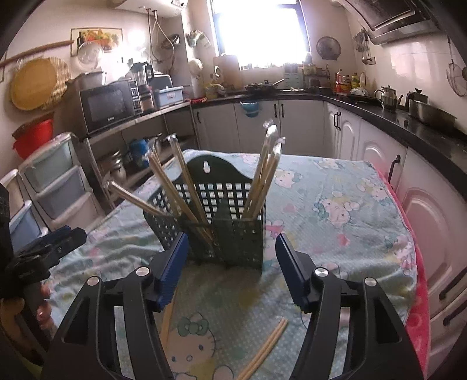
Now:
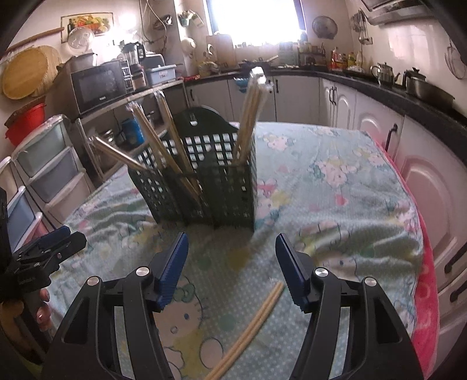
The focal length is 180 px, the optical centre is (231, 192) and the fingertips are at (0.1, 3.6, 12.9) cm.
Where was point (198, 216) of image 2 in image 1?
[209, 256]
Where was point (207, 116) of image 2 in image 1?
[221, 165]
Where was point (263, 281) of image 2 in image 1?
[269, 318]
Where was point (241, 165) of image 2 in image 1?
[253, 220]
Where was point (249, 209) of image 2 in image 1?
[258, 255]
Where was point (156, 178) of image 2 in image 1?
[171, 222]
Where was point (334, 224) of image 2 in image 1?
[335, 266]
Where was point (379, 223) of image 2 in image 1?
[377, 262]
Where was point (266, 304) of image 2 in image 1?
[271, 337]
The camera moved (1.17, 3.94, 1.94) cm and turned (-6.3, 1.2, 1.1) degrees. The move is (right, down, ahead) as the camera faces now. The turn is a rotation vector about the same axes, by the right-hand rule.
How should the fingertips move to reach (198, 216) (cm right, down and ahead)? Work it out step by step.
Same point in image 1: (209, 256)
Lens distortion: too large to triangulate
Depth ≈ 26.4 cm
Right of the camera ≈ -5.0 cm
Down from the camera ≈ 3.6 cm
Offset = (right, down, depth) - fingertips = (-5.0, 3.6, 26.4) - (0.1, 3.6, 12.9) = (-5.1, 0.0, 13.5) cm
If I closed now, would that point be between the fingertips? no
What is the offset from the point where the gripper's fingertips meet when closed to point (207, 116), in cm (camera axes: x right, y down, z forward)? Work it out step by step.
Same point in image 1: (221, 165)
Lens distortion: too large to triangulate
Depth ≈ 23.4 cm
Right of the camera ≈ -3.3 cm
Down from the camera ≈ -10.6 cm
Offset = (right, down, depth) - fingertips = (-3.3, -10.6, 23.4) - (0.1, 3.6, 12.9) = (-3.4, -14.2, 10.5) cm
If I closed now, would that point be between the fingertips? no
